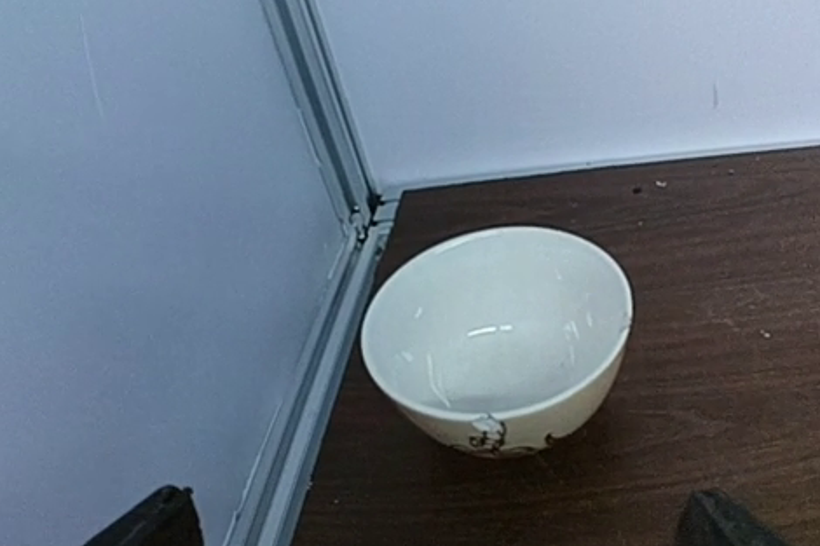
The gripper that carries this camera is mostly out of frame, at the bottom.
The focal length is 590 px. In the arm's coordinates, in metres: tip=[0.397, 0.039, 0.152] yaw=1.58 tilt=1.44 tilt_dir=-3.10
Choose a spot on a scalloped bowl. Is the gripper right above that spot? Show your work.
Scalloped bowl: at (494, 339)
Spot straight below the gripper: below the picture
Error right in the picture ≈ 0.003 m
Error up in the picture ≈ 0.163 m
Picture right, in the arm's axes = (cos(yaw), sin(yaw)) = (cos(1.58), sin(1.58)) = (-0.009, 1.000)
Picture up, in the arm's axes = (-sin(yaw), cos(yaw)) = (-1.000, -0.009)
Move = error right · picture right + error up · picture up = 0.003 · (-0.009, 1.000) + 0.163 · (-1.000, -0.009) = (-0.163, 0.002) m
Target = tip + move = (0.397, 0.039) + (-0.163, 0.002) = (0.234, 0.041) m
Distance to move = √((-0.163)² + 0.002²) = 0.163 m
Lined up (within 0.02 m)? 0.163 ≥ 0.02, so no
